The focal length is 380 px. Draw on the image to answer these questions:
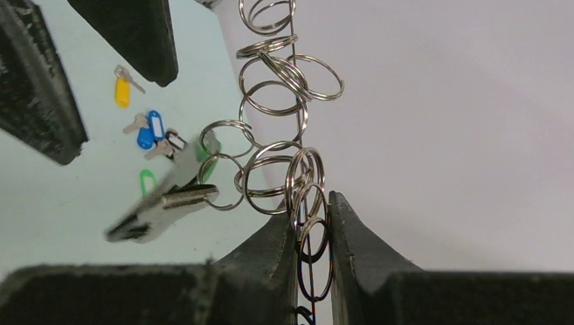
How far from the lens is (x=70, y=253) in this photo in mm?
410

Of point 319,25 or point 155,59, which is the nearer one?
point 155,59

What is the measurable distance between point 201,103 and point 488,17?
20.85 inches

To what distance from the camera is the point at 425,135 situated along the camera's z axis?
2.130 ft

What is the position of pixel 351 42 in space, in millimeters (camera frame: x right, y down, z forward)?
(127, -236, 725)

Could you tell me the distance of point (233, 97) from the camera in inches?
31.82

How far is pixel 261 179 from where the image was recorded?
78.3 centimetres

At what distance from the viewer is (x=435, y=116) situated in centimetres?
64.2

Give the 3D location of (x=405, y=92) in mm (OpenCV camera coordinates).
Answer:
(217, -129, 669)

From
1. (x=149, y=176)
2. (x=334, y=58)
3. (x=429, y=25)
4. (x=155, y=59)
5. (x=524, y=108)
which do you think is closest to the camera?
(x=155, y=59)

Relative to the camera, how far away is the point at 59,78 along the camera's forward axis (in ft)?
0.35

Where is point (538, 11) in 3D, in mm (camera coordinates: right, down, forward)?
(413, -248, 577)

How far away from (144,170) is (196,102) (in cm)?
20.2

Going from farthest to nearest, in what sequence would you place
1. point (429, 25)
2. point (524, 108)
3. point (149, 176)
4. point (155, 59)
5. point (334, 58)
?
point (334, 58) → point (429, 25) → point (524, 108) → point (149, 176) → point (155, 59)

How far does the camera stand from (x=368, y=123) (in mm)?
700

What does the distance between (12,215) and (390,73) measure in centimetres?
58.9

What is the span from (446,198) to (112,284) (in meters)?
0.66

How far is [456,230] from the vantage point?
61.7 cm

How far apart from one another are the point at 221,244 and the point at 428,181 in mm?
366

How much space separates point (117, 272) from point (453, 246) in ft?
2.19

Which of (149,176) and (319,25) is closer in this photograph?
(149,176)

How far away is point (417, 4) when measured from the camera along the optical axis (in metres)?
0.67
